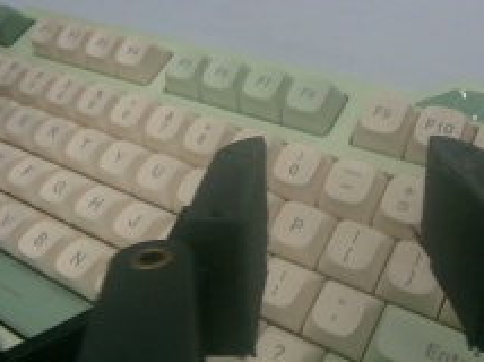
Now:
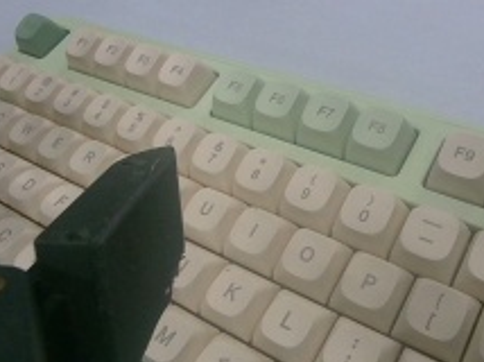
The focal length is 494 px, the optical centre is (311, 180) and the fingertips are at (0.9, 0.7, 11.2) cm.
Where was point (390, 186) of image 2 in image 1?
[320, 145]
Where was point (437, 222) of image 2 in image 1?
[356, 172]
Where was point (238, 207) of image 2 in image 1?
[185, 168]
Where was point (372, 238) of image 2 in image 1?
[300, 188]
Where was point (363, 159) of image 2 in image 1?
[297, 123]
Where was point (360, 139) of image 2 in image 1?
[293, 104]
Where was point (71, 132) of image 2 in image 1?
[36, 110]
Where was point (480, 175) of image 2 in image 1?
[395, 130]
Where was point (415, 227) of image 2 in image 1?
[337, 176]
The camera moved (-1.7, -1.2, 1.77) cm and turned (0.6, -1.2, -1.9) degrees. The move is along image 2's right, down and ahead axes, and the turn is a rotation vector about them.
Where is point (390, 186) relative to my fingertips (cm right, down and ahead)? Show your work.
Match in image 1: (320, 145)
Lens distortion: small
With the camera's turn undone = (320, 145) rotated by (-0.6, 1.2, 1.9) degrees = (331, 151)
Disparity in x = 331 - 390 = -59 px
Pixels from centre = 331 - 311 = 20 px
Depth = (focal length × move right - pixels from centre × move ahead) / disparity = (494 × (-1.7) - 20 × 1.77) / (-59) = (-839.8 - 35.4) / (-59) = -875.2 / (-59) = 14.8 cm
Right of the camera = (x - centre x) × depth / focal length = (390 - 311) × 14.8 / 494 = 2.4 cm
Down from the camera = (y - centre y) × depth / focal length = (186 - 180) × 14.8 / 494 = 0.2 cm
From the fingertips = (right, down, depth) - fingertips = (2.4, 0.2, 14.8) - (0.9, 0.7, 11.2) = (1.5, -0.5, 3.6) cm
Between the fingers? no
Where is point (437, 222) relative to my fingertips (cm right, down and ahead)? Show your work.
Match in image 1: (356, 172)
Lens distortion: small
With the camera's turn undone = (356, 172) rotated by (-0.6, 1.2, 1.9) degrees = (367, 179)
Disparity in x = 367 - 437 = -70 px
Pixels from centre = 367 - 311 = 56 px
Depth = (focal length × move right - pixels from centre × move ahead) / disparity = (494 × (-1.7) - 56 × 1.77) / (-70) = (-839.8 - 99.12) / (-70) = -938.92 / (-70) = 13.4 cm
Right of the camera = (x - centre x) × depth / focal length = (437 - 311) × 13.4 / 494 = 3.4 cm
Down from the camera = (y - centre y) × depth / focal length = (222 - 180) × 13.4 / 494 = 1.1 cm
From the fingertips = (right, down, depth) - fingertips = (3.4, 1.1, 13.4) - (0.9, 0.7, 11.2) = (2.5, 0.4, 2.2) cm
Between the fingers? no
